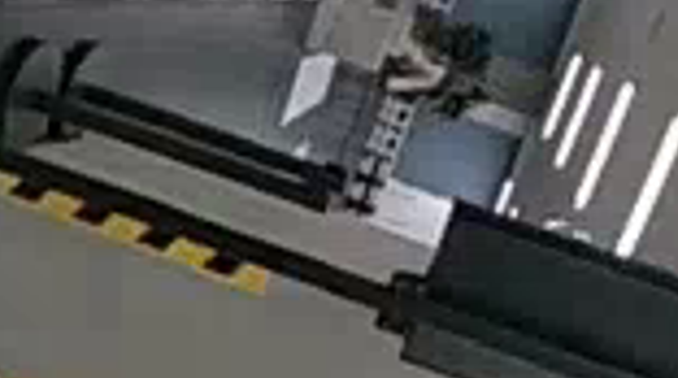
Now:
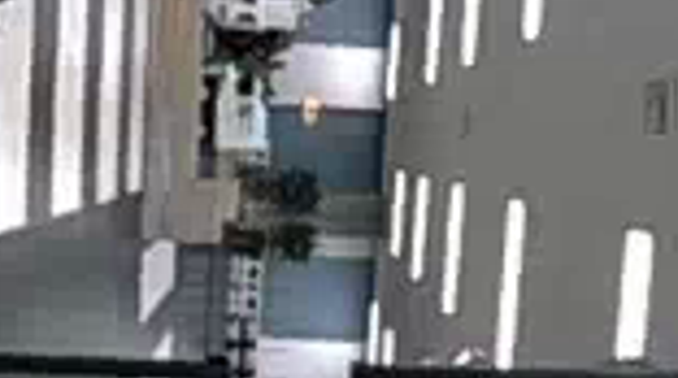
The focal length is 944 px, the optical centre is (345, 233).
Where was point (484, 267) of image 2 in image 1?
[629, 172]
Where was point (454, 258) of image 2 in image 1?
[601, 156]
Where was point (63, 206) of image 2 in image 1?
out of view
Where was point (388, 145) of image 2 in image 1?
[574, 27]
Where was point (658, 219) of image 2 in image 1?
out of view
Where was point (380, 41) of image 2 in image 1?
out of view
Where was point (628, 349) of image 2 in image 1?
out of view
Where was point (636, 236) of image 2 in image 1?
out of view
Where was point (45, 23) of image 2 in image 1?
out of view
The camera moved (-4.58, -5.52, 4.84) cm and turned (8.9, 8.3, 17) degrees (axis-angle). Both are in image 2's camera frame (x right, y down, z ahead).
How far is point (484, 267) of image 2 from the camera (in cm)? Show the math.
Same point in image 1: (629, 172)
Lens distortion: small
With the camera's turn undone = (629, 172) rotated by (-8.9, -8.3, -17) degrees = (478, 259)
Disparity in y = 259 - 267 = -8 px, too small to triangulate
Depth: about 699.4 cm
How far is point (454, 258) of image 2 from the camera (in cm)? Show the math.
Same point in image 1: (601, 156)
Lens distortion: small
With the camera's turn undone = (601, 156) rotated by (-8.9, -8.3, -17) degrees = (448, 252)
Disparity in x = 448 - 454 = -6 px, too small to triangulate
Depth: about 801.4 cm
